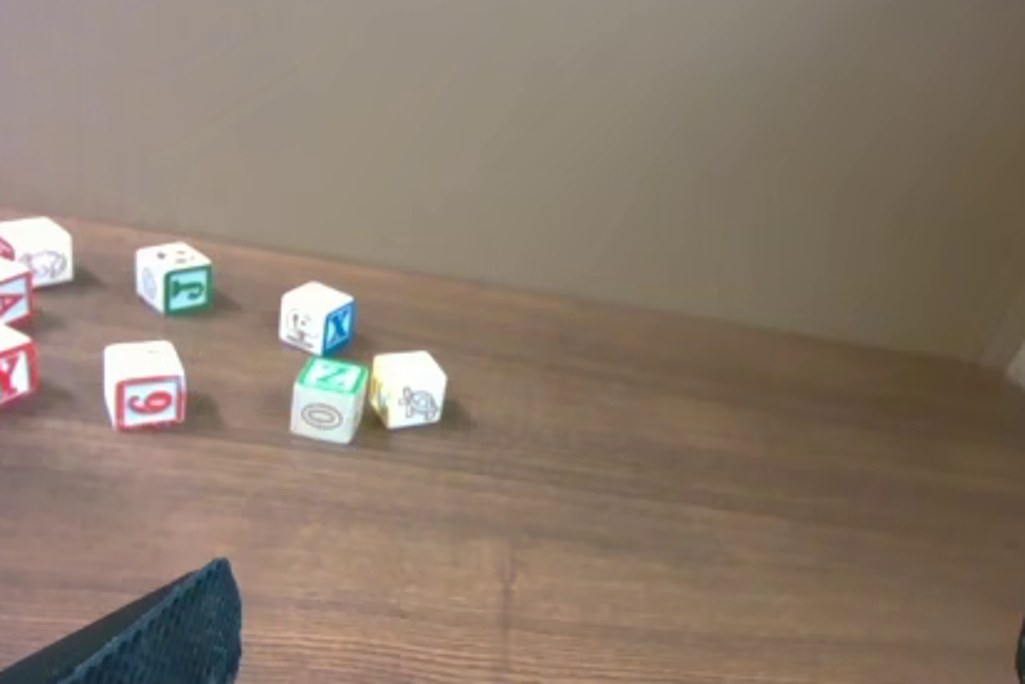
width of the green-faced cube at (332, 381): 3.2 centimetres
